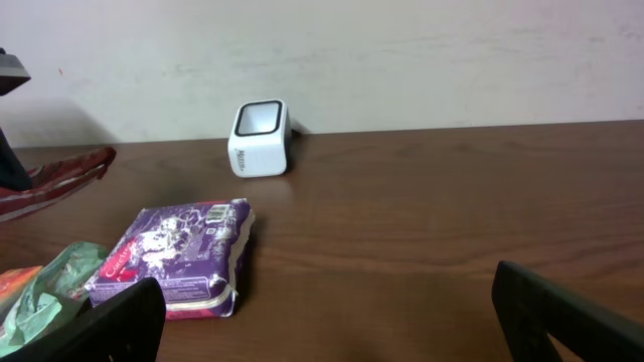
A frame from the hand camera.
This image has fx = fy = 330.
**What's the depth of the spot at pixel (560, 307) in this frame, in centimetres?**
Close to 6.9 cm.

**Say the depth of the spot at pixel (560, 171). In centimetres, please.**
Roughly 42.1 cm from the viewpoint.

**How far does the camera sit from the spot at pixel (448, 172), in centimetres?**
45.6 cm or so.

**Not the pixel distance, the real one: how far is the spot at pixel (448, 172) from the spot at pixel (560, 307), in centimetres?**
Roughly 41.1 cm.

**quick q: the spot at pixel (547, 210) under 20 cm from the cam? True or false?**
False

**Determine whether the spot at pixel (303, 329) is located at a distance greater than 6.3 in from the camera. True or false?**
True

